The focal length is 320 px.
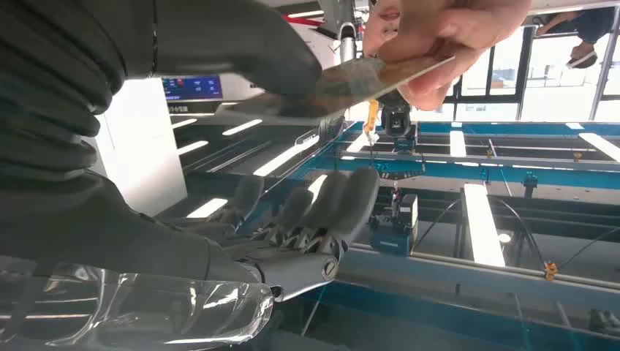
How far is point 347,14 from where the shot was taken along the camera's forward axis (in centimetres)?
186.9

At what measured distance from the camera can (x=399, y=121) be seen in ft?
6.939

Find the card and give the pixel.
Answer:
[352, 78]

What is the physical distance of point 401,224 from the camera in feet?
7.154
